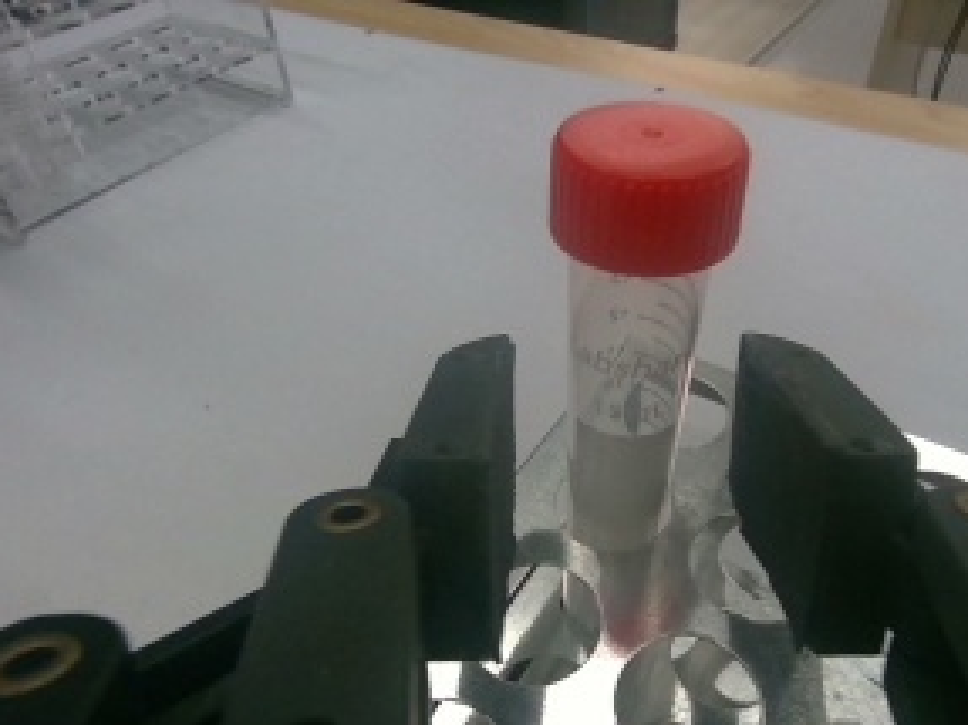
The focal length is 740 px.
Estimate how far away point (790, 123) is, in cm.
36.4
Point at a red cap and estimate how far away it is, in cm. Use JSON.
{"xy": [652, 187], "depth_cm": 7.1}
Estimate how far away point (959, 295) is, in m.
0.268
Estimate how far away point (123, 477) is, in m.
0.216
